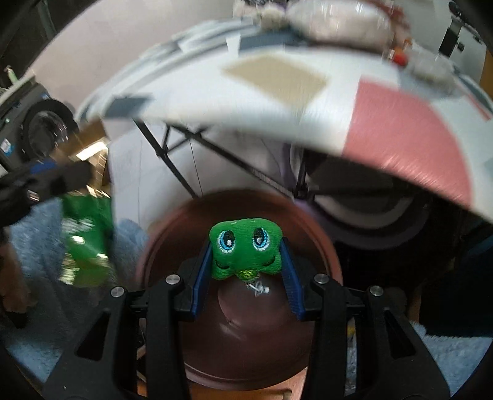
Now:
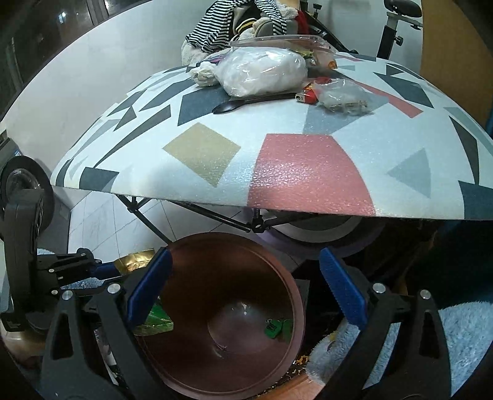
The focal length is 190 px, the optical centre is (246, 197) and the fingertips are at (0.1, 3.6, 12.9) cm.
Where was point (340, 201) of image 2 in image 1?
[443, 178]
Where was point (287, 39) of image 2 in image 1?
[369, 0]
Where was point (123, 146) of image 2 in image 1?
[164, 76]
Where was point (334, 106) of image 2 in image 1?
[426, 75]
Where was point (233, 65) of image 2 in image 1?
[314, 4]
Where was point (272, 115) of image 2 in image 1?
[359, 65]
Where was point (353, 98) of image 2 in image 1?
[444, 74]
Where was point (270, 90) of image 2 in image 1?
[355, 39]
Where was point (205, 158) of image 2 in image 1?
[282, 87]
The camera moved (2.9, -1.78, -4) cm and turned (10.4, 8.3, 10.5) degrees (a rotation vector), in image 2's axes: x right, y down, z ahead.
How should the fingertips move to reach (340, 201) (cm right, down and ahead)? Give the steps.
Same point in image 1: (443, 178)
Lens distortion: too large to triangulate
Depth by eye ≈ 11.0 cm
Right of the camera ≈ 6.0 cm
Down from the camera ≈ 0.3 cm
From the fingertips = (right, down, depth) - fingertips = (6.0, 0.3, 11.0) - (0.1, 3.6, 12.9) = (5.9, -3.3, -1.9) cm
Would the fingertips close on that exact spot? no
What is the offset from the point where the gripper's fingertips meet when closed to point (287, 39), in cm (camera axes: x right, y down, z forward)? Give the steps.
Same point in image 1: (369, 0)
Lens distortion: too large to triangulate
Depth by eye ≈ 18.8 cm
Right of the camera ≈ 5.6 cm
Down from the camera ≈ -21.6 cm
From the fingertips = (right, down, depth) - fingertips = (5.6, -21.6, 18.8) - (0.1, 3.6, 12.9) = (5.5, -25.2, 5.9) cm
Would the fingertips close on that exact spot? no
